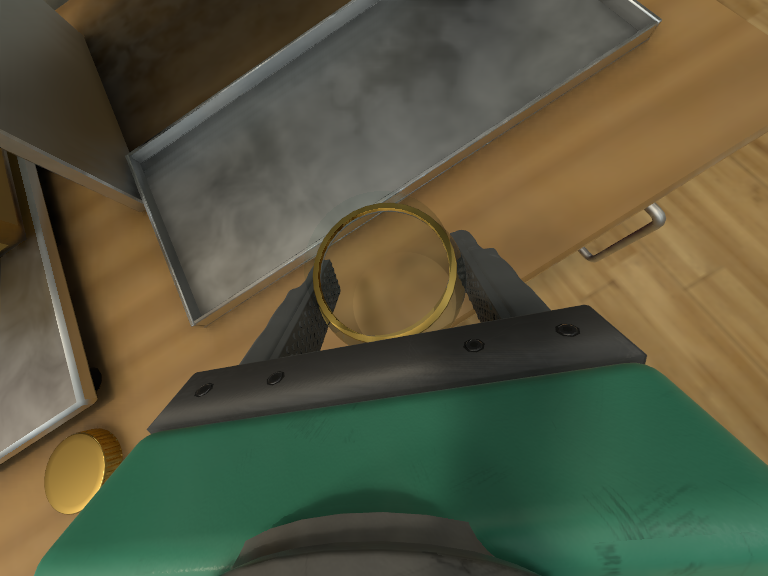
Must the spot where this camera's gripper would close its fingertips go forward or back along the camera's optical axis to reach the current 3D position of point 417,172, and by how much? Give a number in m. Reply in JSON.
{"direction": "forward", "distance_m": 0.079}

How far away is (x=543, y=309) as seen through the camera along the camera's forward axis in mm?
89

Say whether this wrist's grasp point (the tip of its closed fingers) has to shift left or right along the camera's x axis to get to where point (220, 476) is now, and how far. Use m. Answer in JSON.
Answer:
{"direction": "left", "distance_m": 0.035}

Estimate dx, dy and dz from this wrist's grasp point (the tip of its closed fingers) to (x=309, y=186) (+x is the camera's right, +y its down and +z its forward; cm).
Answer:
(-7.8, -8.3, 9.6)

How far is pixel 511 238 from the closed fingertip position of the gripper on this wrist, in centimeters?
11.8

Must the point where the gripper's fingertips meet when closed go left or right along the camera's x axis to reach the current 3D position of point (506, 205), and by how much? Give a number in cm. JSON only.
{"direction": "right", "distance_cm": 10.0}

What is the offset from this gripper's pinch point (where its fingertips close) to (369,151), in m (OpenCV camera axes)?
(-0.019, -0.116, 0.092)

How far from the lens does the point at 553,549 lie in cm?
3.5

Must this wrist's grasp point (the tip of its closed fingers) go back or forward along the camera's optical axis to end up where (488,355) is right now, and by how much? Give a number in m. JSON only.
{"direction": "back", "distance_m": 0.122}

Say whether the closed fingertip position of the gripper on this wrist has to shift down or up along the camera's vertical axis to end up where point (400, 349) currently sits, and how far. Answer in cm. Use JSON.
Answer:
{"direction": "down", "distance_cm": 3.2}

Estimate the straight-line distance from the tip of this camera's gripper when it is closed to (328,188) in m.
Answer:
0.14

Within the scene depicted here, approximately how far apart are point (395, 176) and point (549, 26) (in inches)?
8.05

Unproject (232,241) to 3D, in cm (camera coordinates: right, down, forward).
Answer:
(-15.0, -4.6, 28.4)

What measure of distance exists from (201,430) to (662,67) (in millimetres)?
403

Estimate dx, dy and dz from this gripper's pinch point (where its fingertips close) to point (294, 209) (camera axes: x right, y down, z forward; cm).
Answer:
(-9.2, -6.0, 9.4)

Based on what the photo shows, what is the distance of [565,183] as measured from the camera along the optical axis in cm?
24.2

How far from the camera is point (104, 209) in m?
0.33

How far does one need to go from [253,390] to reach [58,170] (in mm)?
324

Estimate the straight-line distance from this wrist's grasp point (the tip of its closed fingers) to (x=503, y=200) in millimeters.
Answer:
131

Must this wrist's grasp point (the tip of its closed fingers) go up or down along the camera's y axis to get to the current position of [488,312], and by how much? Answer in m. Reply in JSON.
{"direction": "down", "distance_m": 0.025}
